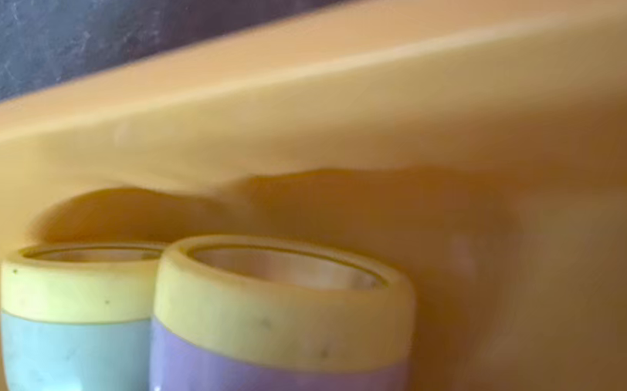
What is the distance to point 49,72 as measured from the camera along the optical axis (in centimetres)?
16.9

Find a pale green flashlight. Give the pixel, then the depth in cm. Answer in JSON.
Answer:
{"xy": [78, 382], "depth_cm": 8.9}

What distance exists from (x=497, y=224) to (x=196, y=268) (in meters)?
0.056

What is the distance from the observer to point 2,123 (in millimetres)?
75

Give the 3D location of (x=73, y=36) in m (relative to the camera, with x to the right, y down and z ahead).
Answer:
(-0.079, -0.049, 0.164)

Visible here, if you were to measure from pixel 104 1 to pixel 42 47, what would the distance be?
3.3cm

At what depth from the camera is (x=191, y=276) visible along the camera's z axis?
0.238ft

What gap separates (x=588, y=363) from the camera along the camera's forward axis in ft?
0.309

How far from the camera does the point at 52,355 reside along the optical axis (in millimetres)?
89

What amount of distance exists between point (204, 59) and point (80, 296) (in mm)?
51

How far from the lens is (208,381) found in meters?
0.070

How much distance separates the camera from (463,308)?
102mm

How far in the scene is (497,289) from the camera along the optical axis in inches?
3.94

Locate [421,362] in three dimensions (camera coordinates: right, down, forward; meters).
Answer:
(0.020, 0.031, 0.105)
